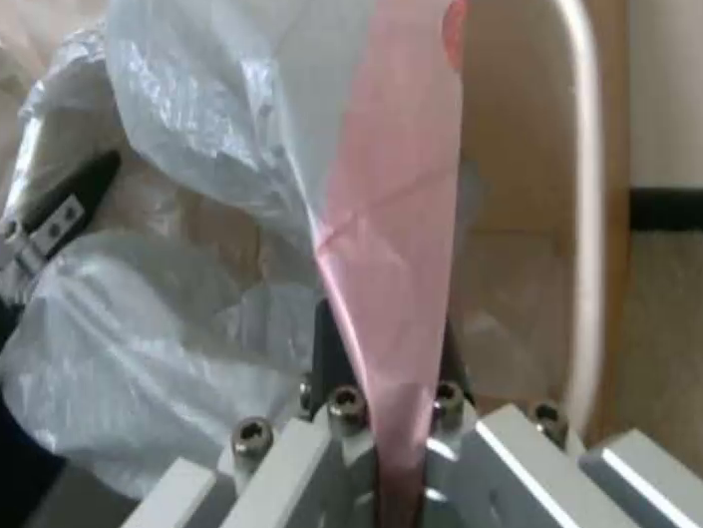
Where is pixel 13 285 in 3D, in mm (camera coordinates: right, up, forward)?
(-164, -8, 230)

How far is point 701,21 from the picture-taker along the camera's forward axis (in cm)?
53.8

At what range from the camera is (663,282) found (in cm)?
65.0

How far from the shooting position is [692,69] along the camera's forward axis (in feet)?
1.864

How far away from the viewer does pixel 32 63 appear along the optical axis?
1.296ft

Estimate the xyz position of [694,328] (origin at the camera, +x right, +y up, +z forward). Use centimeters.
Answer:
(41.8, -5.9, 60.3)

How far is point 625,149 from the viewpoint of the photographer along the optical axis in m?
0.627

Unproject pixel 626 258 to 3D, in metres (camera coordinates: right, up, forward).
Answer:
(0.376, 0.007, 0.673)

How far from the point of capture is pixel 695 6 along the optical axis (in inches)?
20.96

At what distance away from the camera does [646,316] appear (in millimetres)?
638

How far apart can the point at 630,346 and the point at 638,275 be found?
0.088 meters

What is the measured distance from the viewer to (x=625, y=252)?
0.672m

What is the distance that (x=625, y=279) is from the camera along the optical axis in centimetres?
67.4
